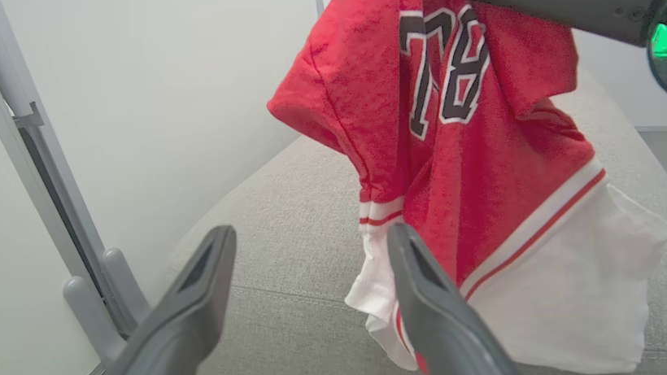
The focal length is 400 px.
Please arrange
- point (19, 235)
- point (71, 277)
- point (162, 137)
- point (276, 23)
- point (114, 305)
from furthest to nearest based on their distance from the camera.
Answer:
point (276, 23) > point (162, 137) > point (114, 305) > point (71, 277) > point (19, 235)

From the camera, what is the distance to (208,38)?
2.940ft

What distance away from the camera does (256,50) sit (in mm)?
1078

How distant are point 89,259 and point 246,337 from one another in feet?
1.388

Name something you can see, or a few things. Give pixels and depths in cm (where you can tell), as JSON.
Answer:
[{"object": "cushion", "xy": [289, 333], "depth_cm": 34.1}, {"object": "hanging jersey", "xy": [453, 131]}]

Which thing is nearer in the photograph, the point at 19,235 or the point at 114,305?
the point at 19,235

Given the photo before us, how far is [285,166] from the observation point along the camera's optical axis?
0.569 m

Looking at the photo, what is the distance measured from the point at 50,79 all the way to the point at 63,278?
0.982ft

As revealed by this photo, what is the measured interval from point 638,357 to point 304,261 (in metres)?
0.254

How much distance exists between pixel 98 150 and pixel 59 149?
68 mm

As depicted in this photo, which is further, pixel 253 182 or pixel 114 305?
pixel 114 305

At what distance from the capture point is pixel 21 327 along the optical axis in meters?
0.521

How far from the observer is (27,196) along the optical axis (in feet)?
1.756

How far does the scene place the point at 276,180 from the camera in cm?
52.4

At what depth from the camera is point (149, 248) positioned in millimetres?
744

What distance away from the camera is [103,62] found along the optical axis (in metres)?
0.647

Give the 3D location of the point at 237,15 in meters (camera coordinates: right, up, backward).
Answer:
(-0.236, 0.428, -0.995)

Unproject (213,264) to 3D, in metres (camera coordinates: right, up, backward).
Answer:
(-0.027, -0.017, -0.087)
